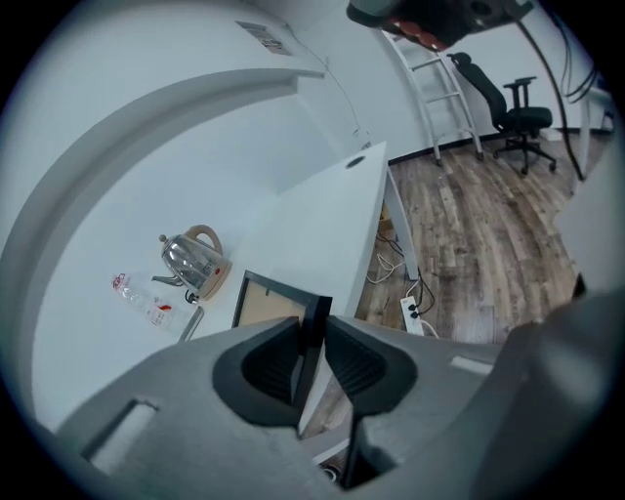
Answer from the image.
| farther target (the spot at (269, 181), the spot at (236, 249)) | spot at (269, 181) |
| front-most of the spot at (185, 260), the spot at (242, 123) | spot at (185, 260) |
| camera depth of the spot at (395, 253) (centimeters) | 93.8 |
| camera depth of the spot at (411, 180) (centimeters) | 129.1 |
